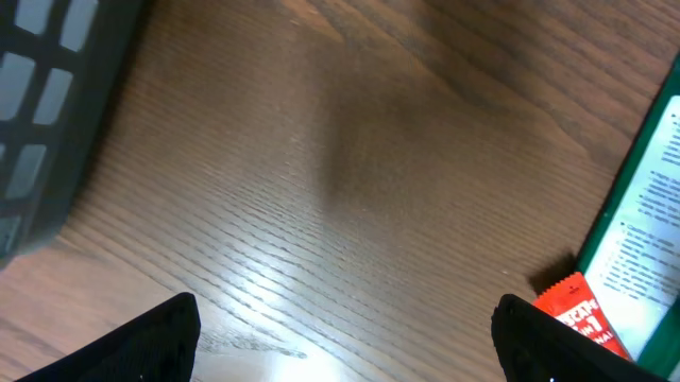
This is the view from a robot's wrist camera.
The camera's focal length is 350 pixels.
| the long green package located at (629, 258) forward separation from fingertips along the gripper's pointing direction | 3 inches |
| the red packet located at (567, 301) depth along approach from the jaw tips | 3 inches |
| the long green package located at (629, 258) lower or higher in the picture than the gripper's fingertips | higher |
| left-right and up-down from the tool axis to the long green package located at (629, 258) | right 6 inches, then down 2 inches |
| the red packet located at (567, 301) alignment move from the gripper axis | right 5 inches, then down 3 inches |
